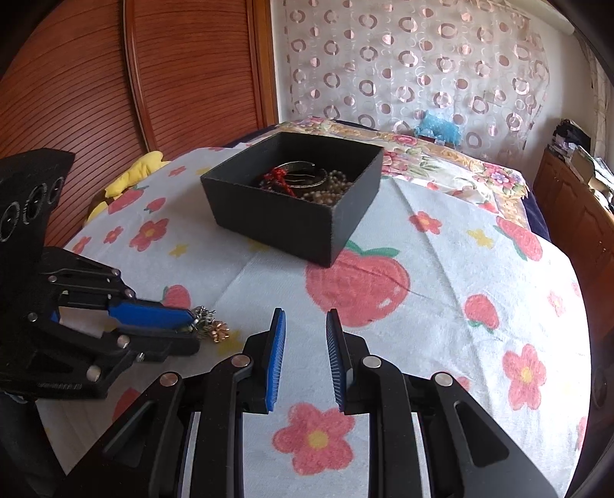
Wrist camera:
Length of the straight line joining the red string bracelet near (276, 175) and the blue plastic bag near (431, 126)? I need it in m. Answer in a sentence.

My estimate is 1.897 metres.

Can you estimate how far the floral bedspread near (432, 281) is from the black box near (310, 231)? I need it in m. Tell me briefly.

Approximately 0.102 metres.

